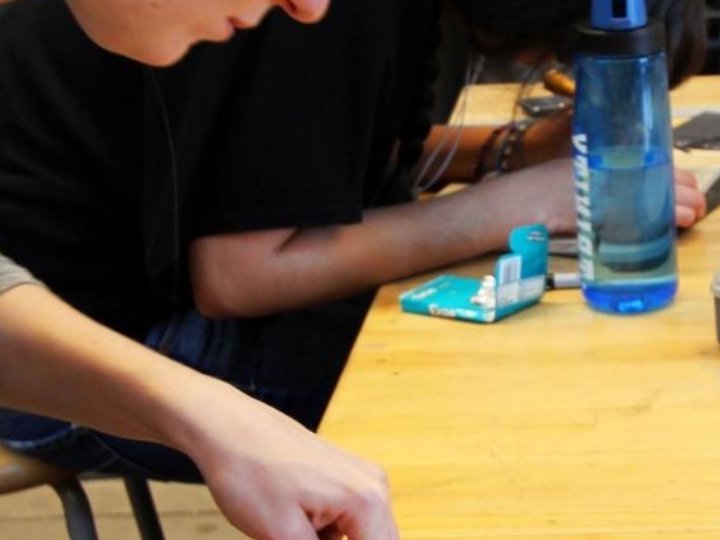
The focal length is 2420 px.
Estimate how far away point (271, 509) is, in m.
1.562
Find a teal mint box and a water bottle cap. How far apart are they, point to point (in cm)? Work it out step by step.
Teal mint box: at (490, 288), depth ~ 200.1 cm
Water bottle cap: at (618, 40), depth ~ 192.5 cm
Gap in the image plane ~ 22.1 cm
Depth gap = 200.1 - 192.5 = 7.6 cm
Straight-line distance = sqrt(gap in the image plane**2 + depth gap**2) = sqrt(22.1**2 + 7.6**2) = 23.4 cm
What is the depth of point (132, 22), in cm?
153.6
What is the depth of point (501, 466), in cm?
172.3
